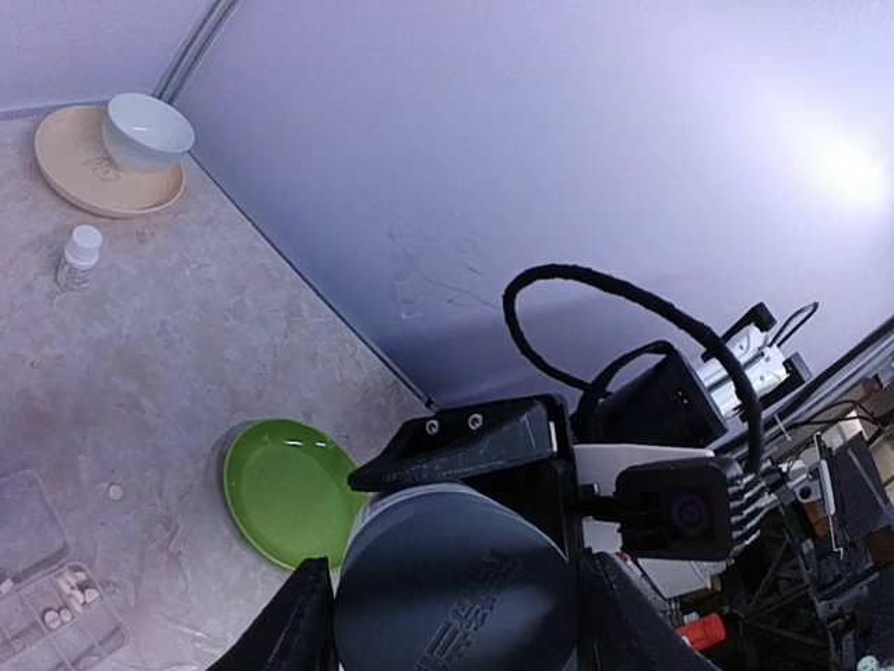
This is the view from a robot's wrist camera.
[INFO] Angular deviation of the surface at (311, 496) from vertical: 87 degrees
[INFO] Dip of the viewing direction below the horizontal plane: 26 degrees
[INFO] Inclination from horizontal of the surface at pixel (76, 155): 11 degrees
